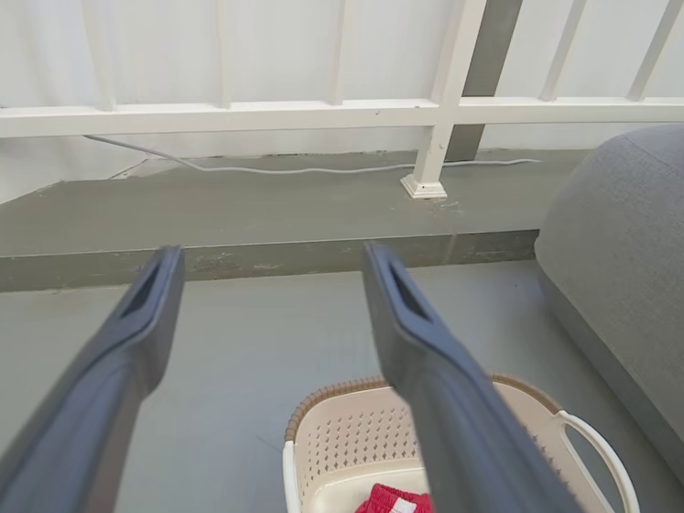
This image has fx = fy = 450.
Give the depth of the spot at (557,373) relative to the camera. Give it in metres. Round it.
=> roughly 0.74 metres
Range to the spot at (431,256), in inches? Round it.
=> roughly 34 inches
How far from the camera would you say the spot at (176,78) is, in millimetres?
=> roughly 915 millimetres
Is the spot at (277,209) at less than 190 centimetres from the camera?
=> yes
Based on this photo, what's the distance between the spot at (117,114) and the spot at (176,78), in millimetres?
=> roughly 276 millimetres
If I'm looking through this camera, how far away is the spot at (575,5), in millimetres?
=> roughly 817 millimetres
